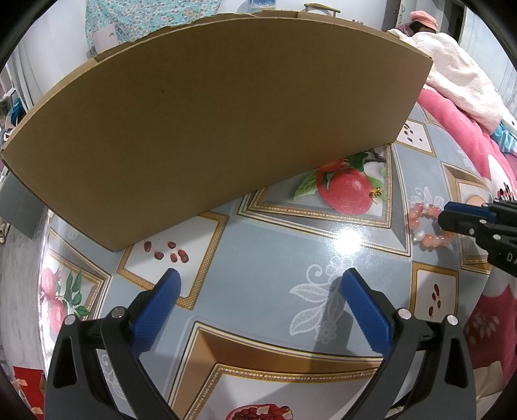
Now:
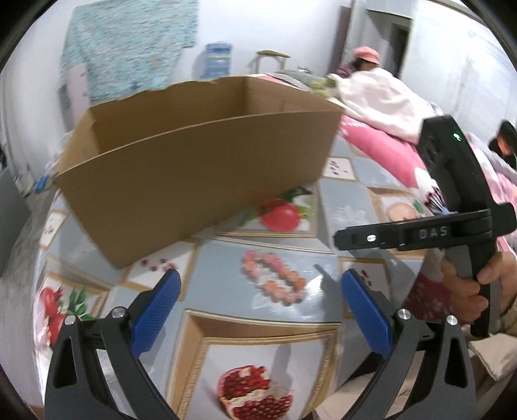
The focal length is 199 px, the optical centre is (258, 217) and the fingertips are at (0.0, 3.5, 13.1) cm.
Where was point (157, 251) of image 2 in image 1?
[166, 229]
